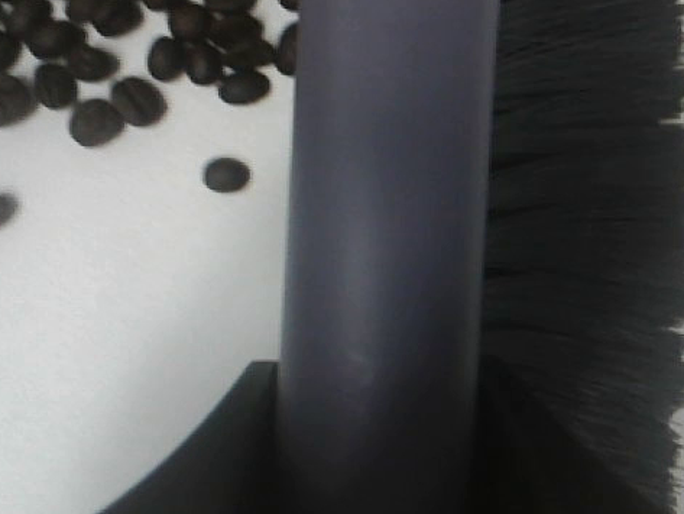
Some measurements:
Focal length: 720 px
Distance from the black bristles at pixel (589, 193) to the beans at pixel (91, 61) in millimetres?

In the real scene, the beans at pixel (91, 61) and the black bristles at pixel (589, 193) are separated by 105 mm, point to point.

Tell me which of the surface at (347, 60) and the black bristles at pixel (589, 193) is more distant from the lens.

Looking at the surface at (347, 60) and the black bristles at pixel (589, 193), the one further back is the black bristles at pixel (589, 193).

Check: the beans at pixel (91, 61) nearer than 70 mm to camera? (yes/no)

no

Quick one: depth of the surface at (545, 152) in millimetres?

Seen from the camera, the surface at (545, 152) lies at a depth of 151 mm.

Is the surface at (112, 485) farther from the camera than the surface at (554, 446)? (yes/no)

yes

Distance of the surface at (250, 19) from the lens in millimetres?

The surface at (250, 19) lies at roughly 145 mm from the camera.

